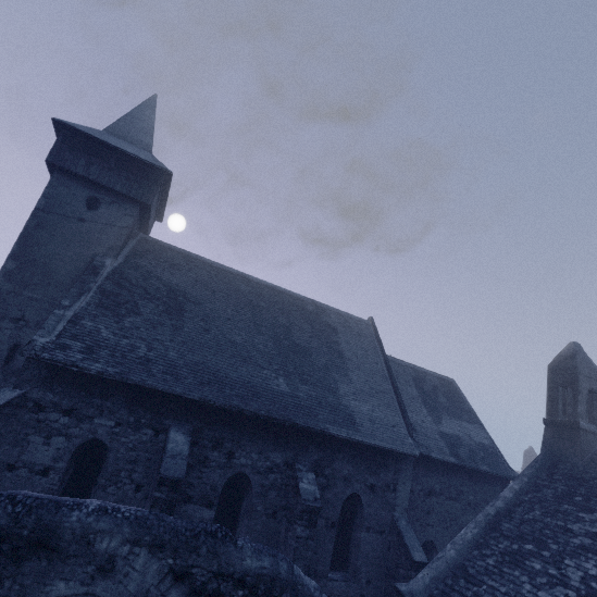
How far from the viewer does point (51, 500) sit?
18.3ft

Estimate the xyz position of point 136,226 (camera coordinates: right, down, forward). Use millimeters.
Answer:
(-7077, -3061, 15028)

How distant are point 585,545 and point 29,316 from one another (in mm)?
18209

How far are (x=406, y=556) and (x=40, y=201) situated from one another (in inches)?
693

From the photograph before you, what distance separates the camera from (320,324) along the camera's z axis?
16701 mm

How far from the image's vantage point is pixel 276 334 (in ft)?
47.8

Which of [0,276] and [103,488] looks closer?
[103,488]

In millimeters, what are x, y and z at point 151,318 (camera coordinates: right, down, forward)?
(-5107, 722, 11818)

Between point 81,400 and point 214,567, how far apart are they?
5999mm

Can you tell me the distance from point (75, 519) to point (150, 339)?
20.6 ft

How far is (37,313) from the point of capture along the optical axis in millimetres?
11334

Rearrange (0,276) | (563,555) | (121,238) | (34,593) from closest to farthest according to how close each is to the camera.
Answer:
(34,593) < (563,555) < (0,276) < (121,238)

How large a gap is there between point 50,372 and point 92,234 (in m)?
5.77

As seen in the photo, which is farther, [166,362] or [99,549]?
[166,362]

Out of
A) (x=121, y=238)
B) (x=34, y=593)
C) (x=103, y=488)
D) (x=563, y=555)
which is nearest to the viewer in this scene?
(x=34, y=593)

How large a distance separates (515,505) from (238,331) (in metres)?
11.7

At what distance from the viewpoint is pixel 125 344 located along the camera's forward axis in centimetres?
1050

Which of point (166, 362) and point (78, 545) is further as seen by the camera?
point (166, 362)

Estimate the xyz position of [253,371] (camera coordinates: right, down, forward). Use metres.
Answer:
(-1.62, 2.66, 12.31)

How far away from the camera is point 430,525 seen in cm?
1346

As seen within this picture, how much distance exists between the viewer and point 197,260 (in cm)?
1574

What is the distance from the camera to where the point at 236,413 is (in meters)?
11.0

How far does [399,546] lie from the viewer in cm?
1164
